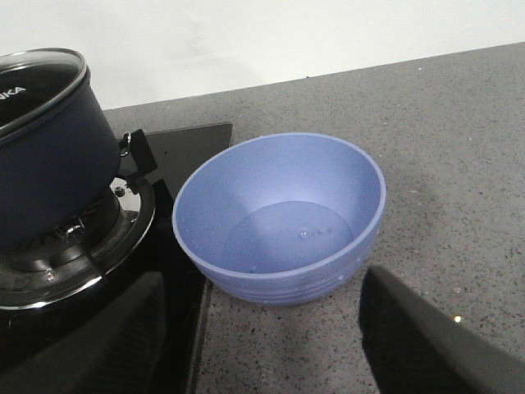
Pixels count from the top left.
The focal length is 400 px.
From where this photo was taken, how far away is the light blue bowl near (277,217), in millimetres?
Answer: About 350 mm.
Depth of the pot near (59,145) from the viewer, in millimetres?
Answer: About 280 mm.
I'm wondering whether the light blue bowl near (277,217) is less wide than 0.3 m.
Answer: Yes
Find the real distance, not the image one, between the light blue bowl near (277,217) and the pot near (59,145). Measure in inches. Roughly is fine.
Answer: About 7 in.
